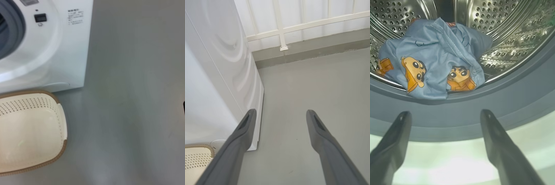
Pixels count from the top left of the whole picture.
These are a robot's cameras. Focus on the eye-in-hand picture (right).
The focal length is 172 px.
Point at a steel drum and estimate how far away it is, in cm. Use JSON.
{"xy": [507, 4], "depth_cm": 39.6}
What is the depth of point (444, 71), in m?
0.217
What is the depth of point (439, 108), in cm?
20.6
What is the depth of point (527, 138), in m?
0.200
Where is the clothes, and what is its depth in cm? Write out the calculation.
Location: (433, 62)
Endpoints: (425, 99), (441, 18)
Span in pixels = √((441 - 425)² + (99 - 18)²) = 83 px
True span ≈ 10.5 cm
Depth = focal length · true span / span in pixels = 172 · 10.5 / 83 = 21.8 cm
